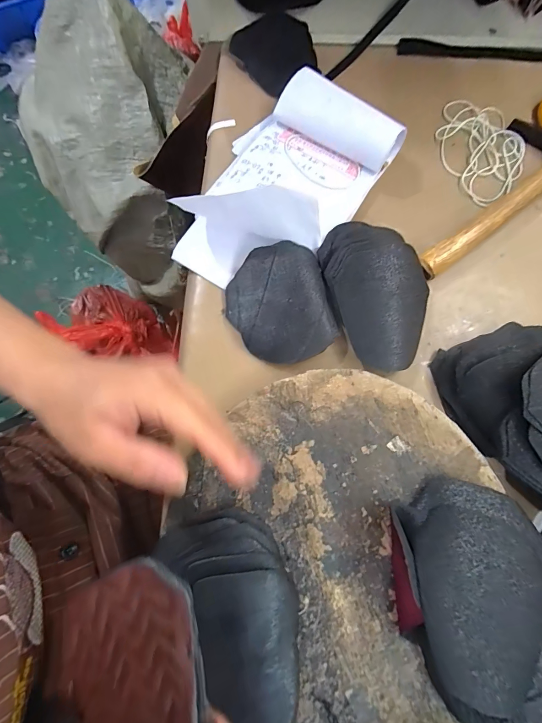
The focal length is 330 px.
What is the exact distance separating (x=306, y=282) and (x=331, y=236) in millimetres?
60

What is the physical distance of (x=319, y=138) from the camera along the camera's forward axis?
34.6 centimetres

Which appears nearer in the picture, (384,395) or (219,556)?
(219,556)

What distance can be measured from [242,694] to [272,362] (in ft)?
0.766

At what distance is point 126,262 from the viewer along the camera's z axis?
78.6 cm

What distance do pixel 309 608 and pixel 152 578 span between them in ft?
0.429

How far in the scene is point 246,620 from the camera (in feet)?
0.734

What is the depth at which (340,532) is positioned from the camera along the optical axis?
256mm

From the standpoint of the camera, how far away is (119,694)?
173 mm

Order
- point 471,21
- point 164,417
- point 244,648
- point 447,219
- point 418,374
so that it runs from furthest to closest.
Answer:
point 471,21
point 447,219
point 418,374
point 244,648
point 164,417

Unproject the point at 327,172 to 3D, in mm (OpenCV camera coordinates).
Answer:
(59, -197, 340)

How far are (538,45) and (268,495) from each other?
0.582 meters

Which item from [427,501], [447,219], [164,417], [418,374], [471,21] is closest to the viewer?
[164,417]

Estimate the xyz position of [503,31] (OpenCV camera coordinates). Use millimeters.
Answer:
(271, -384, 381)

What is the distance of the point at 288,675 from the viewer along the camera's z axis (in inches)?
8.71

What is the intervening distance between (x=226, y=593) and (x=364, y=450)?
0.146 meters

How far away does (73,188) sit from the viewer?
28.39 inches

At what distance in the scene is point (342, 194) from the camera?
33.3 centimetres

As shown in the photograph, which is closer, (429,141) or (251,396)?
(251,396)

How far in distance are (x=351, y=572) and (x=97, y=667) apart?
172mm

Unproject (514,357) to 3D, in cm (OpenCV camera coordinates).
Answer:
(19.5, -0.3, 26.2)

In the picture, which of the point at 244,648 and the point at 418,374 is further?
the point at 418,374

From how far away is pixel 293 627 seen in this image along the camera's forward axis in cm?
23.3
